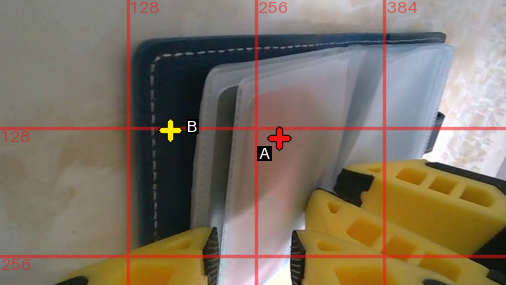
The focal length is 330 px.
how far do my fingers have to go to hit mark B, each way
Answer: 2.0 cm to the left, 3.6 cm up and 0.1 cm forward
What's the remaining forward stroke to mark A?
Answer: 1.8 cm
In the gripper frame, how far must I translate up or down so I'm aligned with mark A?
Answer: 2.5 cm up
